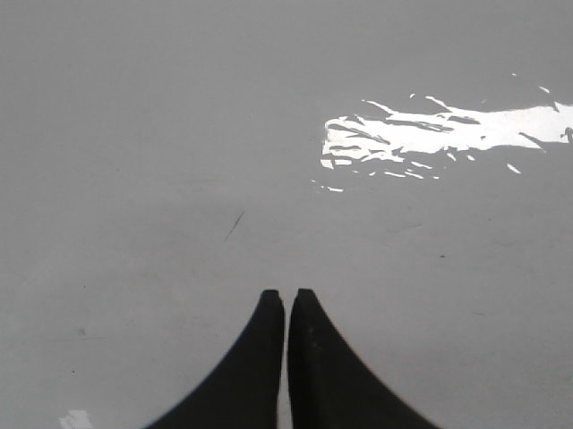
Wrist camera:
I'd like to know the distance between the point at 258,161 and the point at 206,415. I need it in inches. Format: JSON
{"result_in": 7}
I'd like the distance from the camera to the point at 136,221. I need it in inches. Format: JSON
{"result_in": 9}
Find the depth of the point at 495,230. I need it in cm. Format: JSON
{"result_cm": 22}
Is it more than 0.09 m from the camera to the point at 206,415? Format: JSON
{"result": false}
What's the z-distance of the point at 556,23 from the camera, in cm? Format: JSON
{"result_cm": 24}
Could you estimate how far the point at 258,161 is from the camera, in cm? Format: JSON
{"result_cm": 23}
